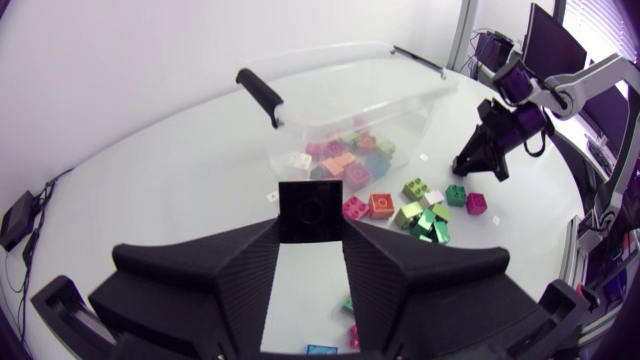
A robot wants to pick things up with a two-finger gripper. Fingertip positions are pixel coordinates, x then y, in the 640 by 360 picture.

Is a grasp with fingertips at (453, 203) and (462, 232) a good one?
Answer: No

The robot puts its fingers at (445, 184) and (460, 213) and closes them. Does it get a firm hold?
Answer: Yes

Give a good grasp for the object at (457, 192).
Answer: [[452, 183], [458, 214]]

